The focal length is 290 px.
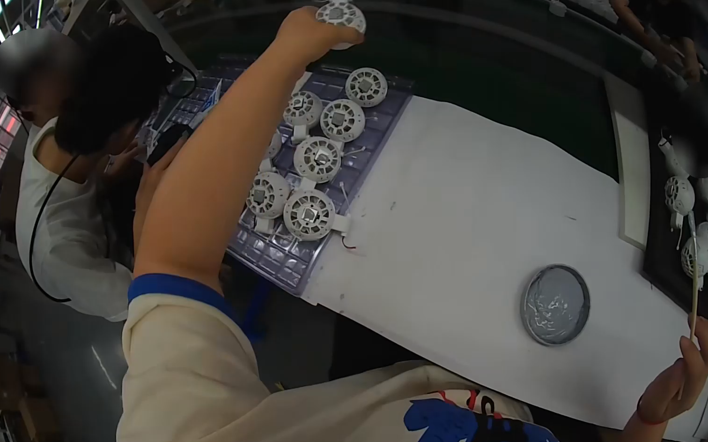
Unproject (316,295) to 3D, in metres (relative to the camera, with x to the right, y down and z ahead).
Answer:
(-0.050, 0.097, 0.367)

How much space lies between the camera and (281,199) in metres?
0.368

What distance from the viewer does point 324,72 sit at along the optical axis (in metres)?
0.487

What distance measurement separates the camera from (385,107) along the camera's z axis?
0.434m

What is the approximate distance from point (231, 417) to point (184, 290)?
0.099 m

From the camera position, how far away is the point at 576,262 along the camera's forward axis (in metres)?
0.287

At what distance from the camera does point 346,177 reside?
1.328 ft

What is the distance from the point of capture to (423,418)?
0.181 m

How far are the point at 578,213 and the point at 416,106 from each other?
29.4 centimetres

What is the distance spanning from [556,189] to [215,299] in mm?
430

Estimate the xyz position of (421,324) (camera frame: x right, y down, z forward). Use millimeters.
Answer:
(81, 124, 323)

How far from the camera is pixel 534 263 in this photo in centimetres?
29.9

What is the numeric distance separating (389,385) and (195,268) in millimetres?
219

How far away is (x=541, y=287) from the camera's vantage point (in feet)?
0.940

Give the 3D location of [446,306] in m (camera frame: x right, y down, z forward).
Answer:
(0.111, 0.101, 0.319)

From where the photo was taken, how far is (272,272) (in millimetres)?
378

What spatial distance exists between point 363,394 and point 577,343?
0.875 feet
